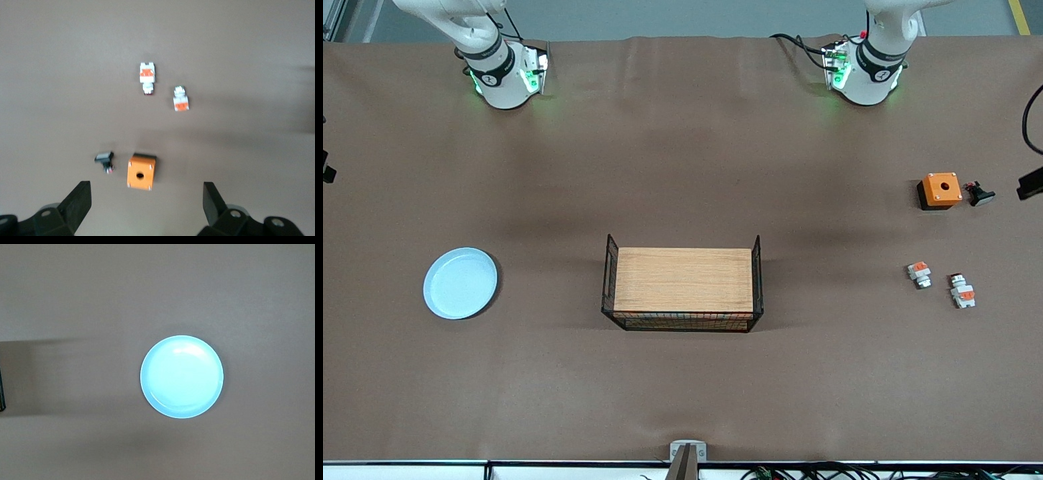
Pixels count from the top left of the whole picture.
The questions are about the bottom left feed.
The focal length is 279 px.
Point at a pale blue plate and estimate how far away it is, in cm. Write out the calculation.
Location: (183, 375)
Opposite edges: (152, 347), (210, 405)
Span in the image = sqrt((210 - 152)^2 + (405 - 347)^2) = 82 px
Real span ≈ 18.4 cm
Depth = focal length * real span / span in the image = 279 * 18.4 / 82 = 62.6 cm
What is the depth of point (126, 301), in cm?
61.1
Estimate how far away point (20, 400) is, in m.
0.643
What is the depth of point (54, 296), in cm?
61.1
